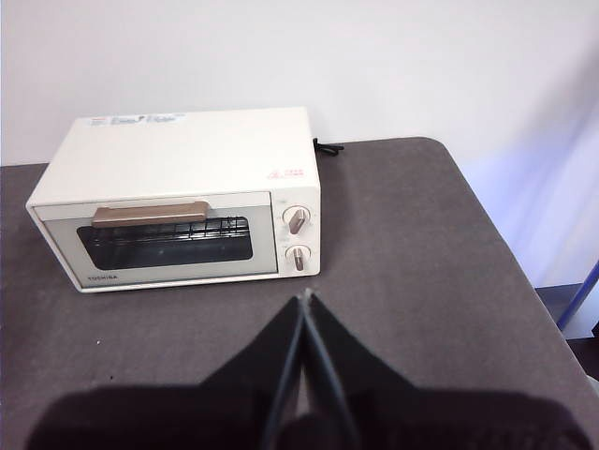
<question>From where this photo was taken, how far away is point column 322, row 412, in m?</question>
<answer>about 0.096 m</answer>
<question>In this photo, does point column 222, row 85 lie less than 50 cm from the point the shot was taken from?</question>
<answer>no</answer>
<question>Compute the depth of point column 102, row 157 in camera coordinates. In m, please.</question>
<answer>about 0.577 m</answer>
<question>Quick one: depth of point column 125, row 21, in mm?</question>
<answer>about 747 mm</answer>
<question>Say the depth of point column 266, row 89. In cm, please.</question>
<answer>about 86.7 cm</answer>
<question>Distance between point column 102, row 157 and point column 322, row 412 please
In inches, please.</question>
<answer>about 22.5 in</answer>
